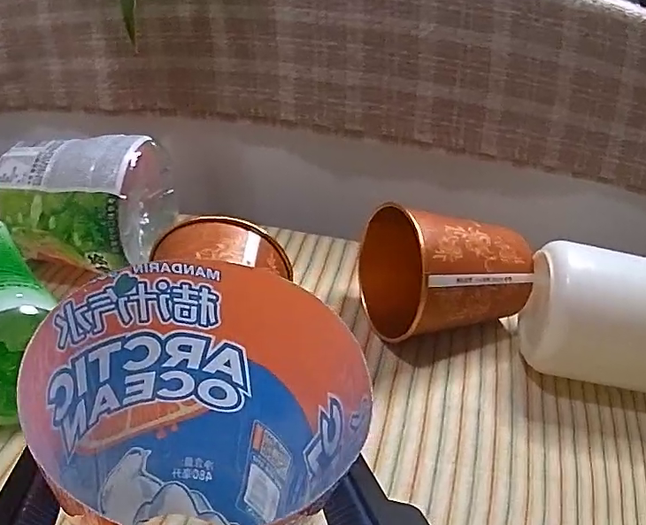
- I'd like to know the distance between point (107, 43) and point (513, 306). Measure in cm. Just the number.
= 33.4
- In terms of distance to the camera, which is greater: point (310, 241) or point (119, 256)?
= point (310, 241)
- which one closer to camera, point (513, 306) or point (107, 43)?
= point (513, 306)
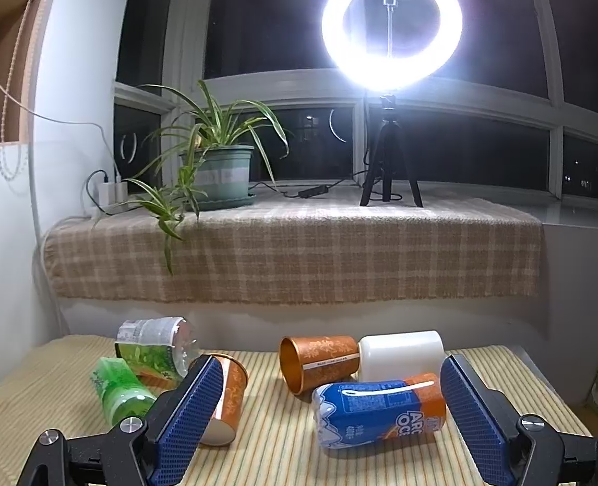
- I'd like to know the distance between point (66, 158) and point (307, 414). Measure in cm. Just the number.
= 72.8
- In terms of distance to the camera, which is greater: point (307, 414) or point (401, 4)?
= point (401, 4)
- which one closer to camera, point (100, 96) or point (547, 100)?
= point (100, 96)
